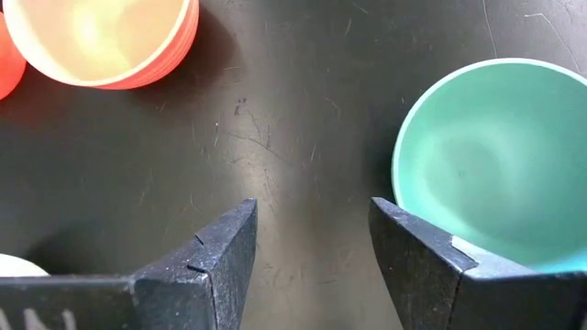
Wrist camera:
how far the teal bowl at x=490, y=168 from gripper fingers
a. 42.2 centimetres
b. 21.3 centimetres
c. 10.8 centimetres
b.
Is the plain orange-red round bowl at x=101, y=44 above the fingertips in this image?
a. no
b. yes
b.
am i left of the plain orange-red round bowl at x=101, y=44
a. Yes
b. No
b.
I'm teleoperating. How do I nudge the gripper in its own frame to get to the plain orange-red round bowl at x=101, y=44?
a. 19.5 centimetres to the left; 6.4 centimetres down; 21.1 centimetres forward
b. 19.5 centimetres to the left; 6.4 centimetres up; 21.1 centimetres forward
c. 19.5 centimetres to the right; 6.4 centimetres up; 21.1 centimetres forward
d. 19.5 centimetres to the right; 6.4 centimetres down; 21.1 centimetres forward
b.
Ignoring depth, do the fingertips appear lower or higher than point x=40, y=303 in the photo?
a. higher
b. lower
a.
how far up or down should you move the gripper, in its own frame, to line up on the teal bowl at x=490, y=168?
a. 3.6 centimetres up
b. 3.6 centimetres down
b.
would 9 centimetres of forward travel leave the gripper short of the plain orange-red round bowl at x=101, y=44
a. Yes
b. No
a.
